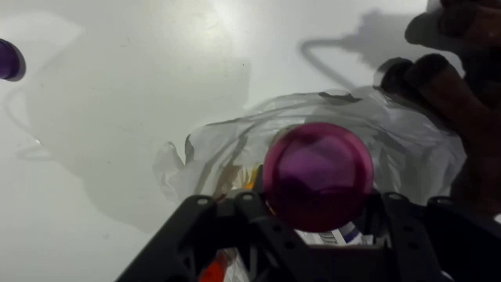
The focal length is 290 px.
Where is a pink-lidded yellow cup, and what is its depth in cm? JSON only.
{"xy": [318, 160], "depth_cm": 13.4}
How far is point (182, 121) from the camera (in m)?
0.335
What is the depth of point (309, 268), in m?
0.076
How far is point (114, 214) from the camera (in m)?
0.403
